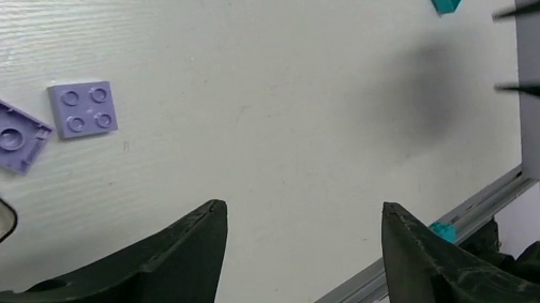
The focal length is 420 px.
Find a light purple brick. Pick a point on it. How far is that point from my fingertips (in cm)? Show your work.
Where the fingertips would meet: at (302, 211), depth ≈ 14.9 cm
Light purple brick: at (84, 110), depth ≈ 25.7 cm
Ahead = object depth - fingertip depth = 25.7 - 14.9 = 10.8 cm
Right of the fingertips ≈ -13.9 cm
Down from the fingertips ≈ -4.9 cm
Total distance = √(ahead² + right² + down²) = √(10.8² + (-13.9)² + (-4.9)²) = 18.3 cm
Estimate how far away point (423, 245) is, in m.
0.101
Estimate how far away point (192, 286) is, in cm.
11.0
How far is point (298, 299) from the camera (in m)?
0.417
